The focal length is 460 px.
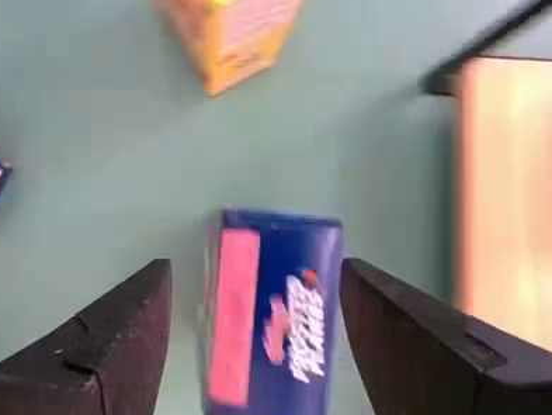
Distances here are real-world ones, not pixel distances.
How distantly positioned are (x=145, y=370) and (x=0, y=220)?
0.217m

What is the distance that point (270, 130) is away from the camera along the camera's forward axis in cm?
27.9

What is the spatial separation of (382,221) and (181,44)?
0.521 ft

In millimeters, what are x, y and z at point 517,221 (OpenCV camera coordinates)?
(125, 7, 255)

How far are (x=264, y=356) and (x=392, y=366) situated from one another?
70 mm

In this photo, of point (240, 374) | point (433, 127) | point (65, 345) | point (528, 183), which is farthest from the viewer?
point (433, 127)

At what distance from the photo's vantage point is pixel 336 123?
286mm

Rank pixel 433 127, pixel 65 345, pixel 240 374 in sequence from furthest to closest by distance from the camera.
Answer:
pixel 433 127 > pixel 240 374 > pixel 65 345

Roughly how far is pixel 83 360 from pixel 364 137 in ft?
0.822

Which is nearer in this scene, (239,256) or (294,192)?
(239,256)

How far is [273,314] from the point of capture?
148 mm

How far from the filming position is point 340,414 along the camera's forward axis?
10.80 inches

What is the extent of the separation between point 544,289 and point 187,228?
0.634ft

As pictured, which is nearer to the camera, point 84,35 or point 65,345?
point 65,345

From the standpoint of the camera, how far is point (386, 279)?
95 mm

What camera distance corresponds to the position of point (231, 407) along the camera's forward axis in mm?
146

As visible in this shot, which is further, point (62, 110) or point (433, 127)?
point (433, 127)

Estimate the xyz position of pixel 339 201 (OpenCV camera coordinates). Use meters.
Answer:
(0.037, -0.003, 0.283)

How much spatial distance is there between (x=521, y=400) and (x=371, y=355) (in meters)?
0.038

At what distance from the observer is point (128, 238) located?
26.0 centimetres

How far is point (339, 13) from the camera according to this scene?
0.290 metres

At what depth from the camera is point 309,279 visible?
150mm

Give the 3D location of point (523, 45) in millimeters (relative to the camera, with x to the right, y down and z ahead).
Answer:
(156, -103, 310)
